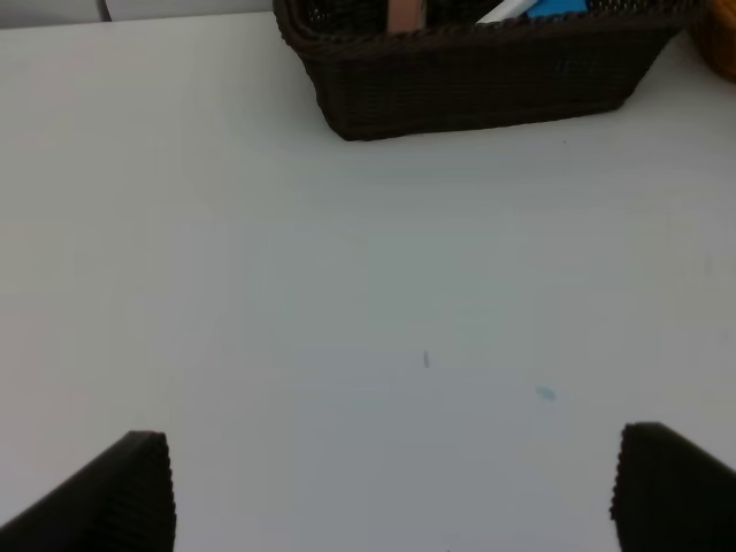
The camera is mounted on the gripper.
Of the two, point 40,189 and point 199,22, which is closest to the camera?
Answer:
point 40,189
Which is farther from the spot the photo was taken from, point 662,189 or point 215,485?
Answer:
point 662,189
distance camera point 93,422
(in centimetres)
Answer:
34.2 cm
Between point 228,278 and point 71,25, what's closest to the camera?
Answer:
point 228,278
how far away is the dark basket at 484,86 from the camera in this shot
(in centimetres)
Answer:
42.3 cm
